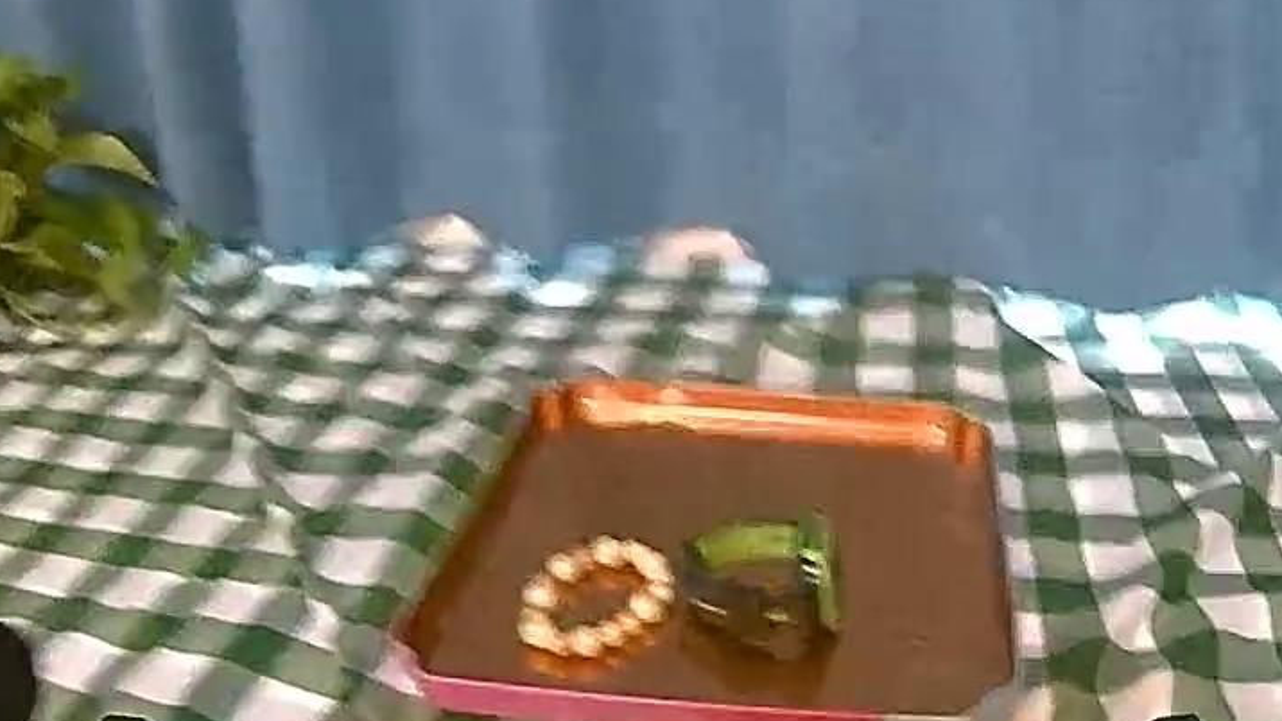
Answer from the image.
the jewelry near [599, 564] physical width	6.3 cm
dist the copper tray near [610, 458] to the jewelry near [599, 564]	10.5 cm
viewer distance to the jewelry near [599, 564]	48.8 cm
